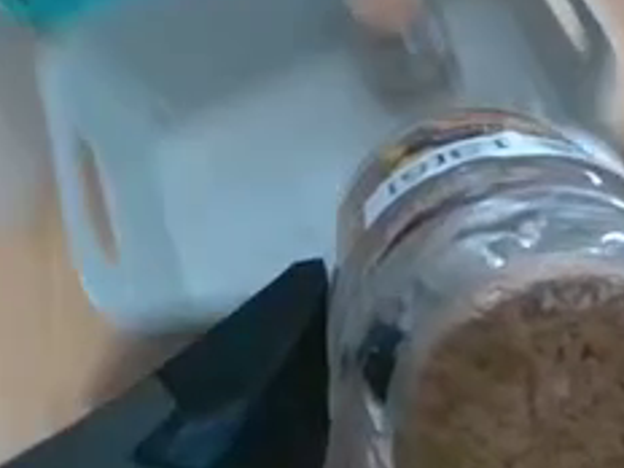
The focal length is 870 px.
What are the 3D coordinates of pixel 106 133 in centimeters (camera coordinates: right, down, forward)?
(-8.3, -4.2, 37.1)

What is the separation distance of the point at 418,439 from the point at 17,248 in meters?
0.377

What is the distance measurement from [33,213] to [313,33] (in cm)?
15.7

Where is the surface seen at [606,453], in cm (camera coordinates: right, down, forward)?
(2.5, 1.9, 7.4)

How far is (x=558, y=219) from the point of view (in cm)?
7.9

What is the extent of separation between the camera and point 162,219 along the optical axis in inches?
15.40

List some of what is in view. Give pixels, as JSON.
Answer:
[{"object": "small glass jar", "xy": [536, 348]}]

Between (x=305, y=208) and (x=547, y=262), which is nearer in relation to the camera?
(x=547, y=262)

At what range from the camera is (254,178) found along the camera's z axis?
1.286 feet

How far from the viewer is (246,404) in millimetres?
70

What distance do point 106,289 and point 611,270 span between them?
0.832ft

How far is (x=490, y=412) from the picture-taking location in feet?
0.241

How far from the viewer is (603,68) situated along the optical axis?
28.3cm

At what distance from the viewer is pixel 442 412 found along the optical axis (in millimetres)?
74

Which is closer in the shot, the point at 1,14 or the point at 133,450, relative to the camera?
the point at 133,450

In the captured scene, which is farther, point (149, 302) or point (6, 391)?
point (6, 391)

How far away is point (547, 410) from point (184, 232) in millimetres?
328

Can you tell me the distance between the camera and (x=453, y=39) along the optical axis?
0.390m
